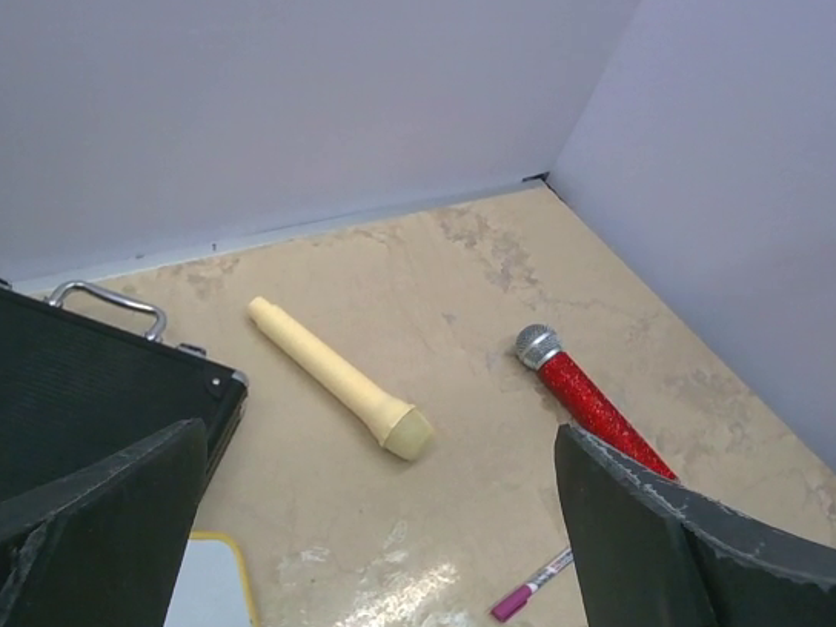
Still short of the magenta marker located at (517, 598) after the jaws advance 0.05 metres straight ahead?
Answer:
yep
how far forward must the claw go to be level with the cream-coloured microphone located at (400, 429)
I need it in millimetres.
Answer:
221 millimetres ahead.
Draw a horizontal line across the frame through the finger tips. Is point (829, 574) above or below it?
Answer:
In the frame, point (829, 574) is below the finger tips.
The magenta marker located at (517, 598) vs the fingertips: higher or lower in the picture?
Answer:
In the picture, the magenta marker located at (517, 598) appears lower than the fingertips.
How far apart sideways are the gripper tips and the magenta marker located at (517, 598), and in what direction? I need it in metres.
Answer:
Should be 0.099 metres to the right.
